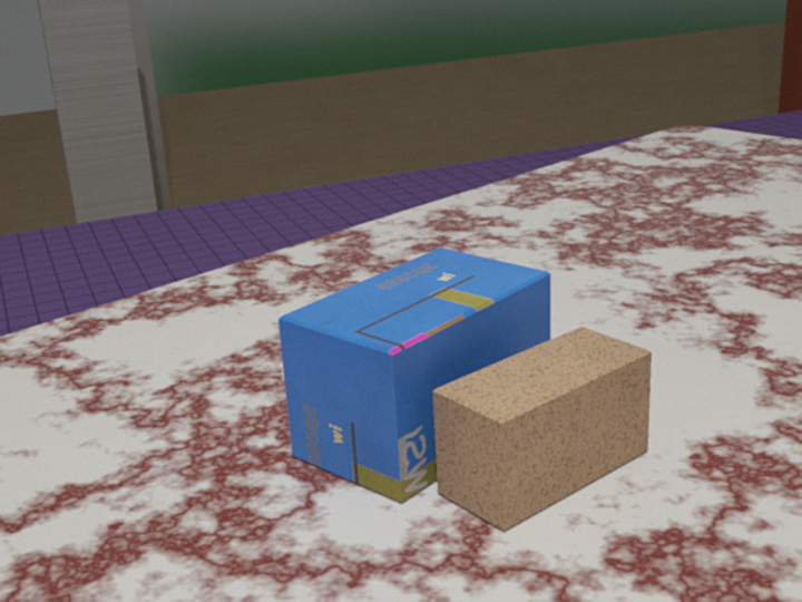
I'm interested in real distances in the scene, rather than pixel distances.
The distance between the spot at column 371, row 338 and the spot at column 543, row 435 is 45 millimeters.
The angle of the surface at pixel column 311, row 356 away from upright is 0°.
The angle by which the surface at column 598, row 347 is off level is 0°.
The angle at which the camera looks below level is 21°.
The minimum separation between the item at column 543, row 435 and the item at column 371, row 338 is 4 millimeters.
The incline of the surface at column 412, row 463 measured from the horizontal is 90°.
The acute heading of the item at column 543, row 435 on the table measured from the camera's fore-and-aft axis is 52°.
